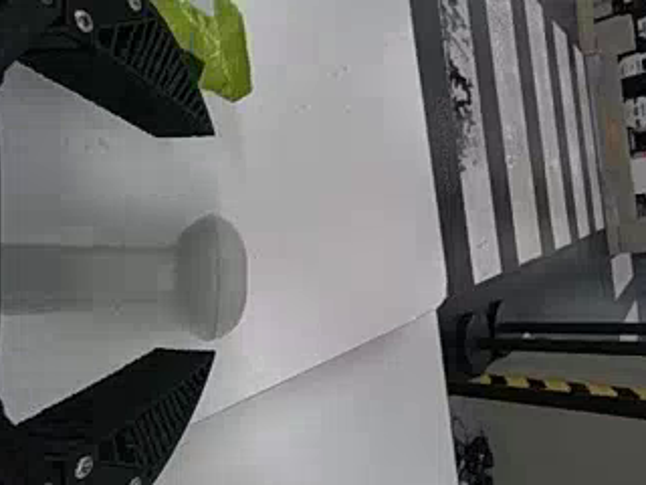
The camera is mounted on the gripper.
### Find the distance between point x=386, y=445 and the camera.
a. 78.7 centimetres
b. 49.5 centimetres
b

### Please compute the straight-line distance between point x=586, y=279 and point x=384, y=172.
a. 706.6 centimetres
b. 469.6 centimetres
b

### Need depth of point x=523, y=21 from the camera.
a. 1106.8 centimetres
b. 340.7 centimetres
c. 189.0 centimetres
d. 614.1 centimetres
b

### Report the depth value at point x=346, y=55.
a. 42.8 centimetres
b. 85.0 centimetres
a

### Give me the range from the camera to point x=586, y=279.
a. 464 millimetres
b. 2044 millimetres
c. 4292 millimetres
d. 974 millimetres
c

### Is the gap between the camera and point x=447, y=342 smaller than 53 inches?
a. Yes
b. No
b

